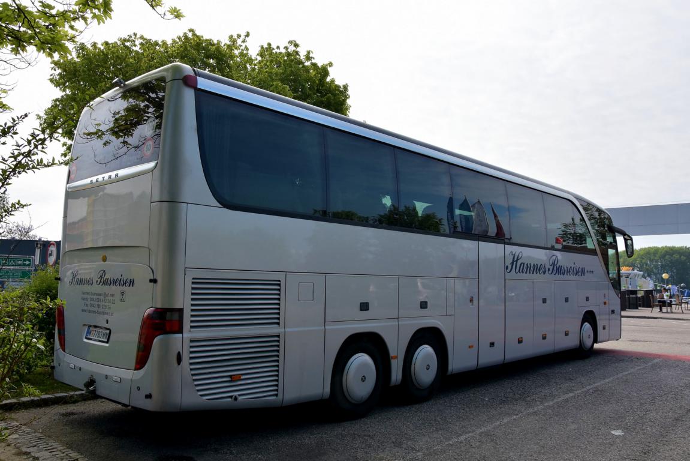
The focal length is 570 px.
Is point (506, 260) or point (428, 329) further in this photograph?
point (506, 260)

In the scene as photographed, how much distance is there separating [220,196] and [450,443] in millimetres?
3650

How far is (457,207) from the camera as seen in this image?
30.2 ft

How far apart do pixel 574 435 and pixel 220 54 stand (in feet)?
55.4

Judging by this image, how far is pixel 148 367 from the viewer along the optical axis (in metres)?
5.32

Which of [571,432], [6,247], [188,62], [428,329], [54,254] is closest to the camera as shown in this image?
[571,432]

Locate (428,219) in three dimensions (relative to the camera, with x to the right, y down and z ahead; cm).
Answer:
(126, -16, 852)

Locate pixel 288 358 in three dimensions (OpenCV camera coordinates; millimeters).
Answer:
(-632, 1421, 6277)

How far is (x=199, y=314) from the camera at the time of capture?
5.52 meters

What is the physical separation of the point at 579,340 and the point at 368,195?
25.9 ft

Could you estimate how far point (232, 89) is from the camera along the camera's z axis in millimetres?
6098

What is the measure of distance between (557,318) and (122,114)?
373 inches

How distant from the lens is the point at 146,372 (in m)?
5.34

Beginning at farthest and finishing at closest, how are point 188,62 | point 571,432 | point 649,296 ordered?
point 649,296 → point 188,62 → point 571,432

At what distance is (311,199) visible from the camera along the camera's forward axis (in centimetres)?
670

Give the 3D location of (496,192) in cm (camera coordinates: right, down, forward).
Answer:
(274, -69, 1026)

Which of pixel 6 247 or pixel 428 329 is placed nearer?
pixel 428 329

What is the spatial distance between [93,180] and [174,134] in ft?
5.18

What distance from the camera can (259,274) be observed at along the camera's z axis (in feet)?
19.9

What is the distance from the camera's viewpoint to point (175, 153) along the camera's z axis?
550 cm

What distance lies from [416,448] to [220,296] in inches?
104

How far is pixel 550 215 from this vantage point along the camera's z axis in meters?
11.9

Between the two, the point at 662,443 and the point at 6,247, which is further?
the point at 6,247
